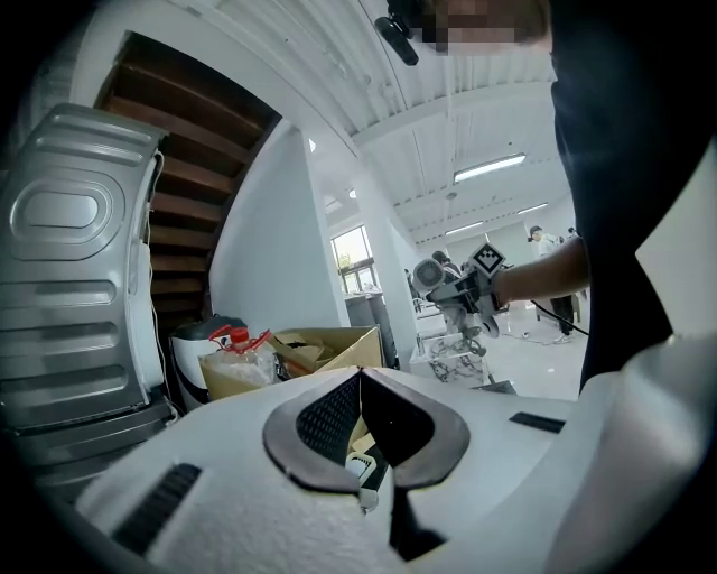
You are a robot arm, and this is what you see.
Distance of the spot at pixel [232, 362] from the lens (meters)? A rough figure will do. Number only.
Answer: 0.41
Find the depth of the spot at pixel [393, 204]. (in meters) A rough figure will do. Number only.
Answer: 3.27
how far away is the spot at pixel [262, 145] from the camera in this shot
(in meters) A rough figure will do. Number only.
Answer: 1.01
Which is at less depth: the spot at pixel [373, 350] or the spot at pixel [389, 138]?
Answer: spot at pixel [373, 350]
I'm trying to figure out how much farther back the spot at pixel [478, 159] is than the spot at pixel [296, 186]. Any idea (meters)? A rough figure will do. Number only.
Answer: 0.93
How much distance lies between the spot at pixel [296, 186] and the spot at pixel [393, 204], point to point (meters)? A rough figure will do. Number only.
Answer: 2.72
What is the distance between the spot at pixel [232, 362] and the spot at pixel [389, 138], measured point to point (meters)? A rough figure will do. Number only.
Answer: 2.08
